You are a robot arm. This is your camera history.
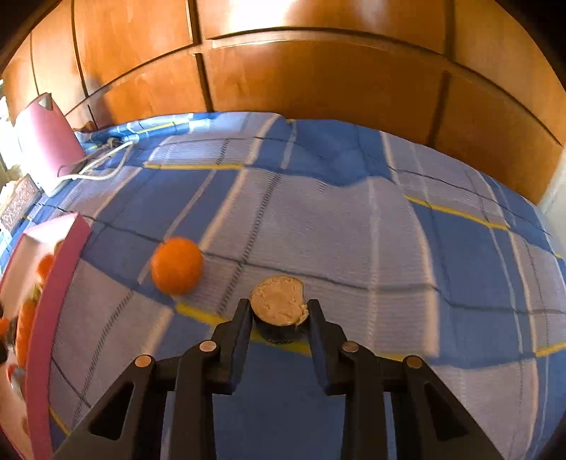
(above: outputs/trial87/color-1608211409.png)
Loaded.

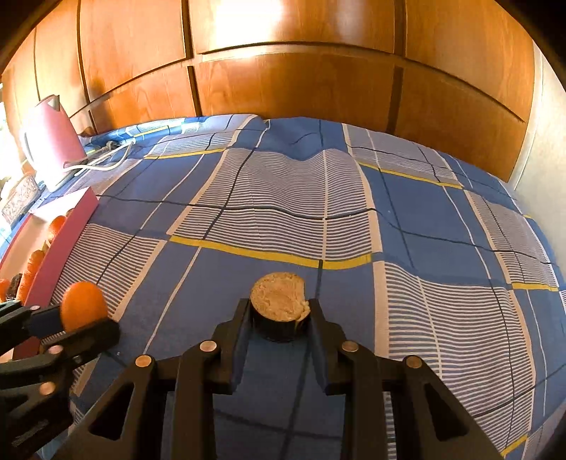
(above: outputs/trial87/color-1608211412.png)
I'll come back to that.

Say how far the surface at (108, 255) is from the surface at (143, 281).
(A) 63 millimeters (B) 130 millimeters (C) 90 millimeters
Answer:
A
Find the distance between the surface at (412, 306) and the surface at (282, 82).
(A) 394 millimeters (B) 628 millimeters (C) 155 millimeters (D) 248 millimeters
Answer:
A
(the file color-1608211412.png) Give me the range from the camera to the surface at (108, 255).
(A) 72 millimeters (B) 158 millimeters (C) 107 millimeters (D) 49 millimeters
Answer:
B
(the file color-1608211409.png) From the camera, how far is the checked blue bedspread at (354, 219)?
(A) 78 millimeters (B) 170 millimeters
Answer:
B
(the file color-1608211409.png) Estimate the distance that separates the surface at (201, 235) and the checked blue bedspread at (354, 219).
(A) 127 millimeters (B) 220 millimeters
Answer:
A
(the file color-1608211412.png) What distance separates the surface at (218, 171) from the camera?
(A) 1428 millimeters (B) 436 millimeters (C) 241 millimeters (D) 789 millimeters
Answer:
C
